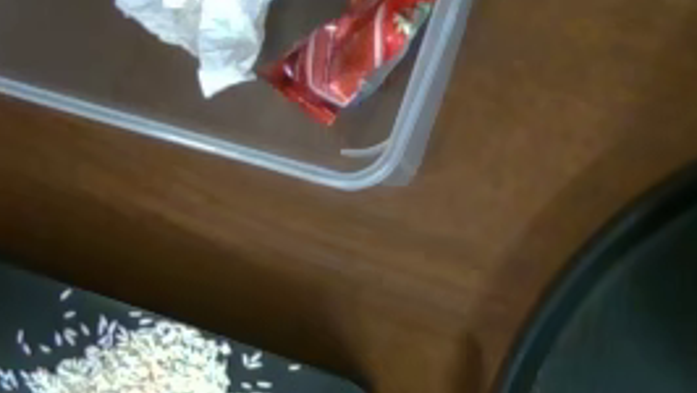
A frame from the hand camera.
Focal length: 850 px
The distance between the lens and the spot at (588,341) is 363 millimetres.
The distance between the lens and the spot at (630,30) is 378 millimetres.
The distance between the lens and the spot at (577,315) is 365 millimetres.
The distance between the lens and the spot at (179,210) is 421 millimetres.
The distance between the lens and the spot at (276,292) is 405 millimetres.
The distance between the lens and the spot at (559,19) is 387 millimetres.
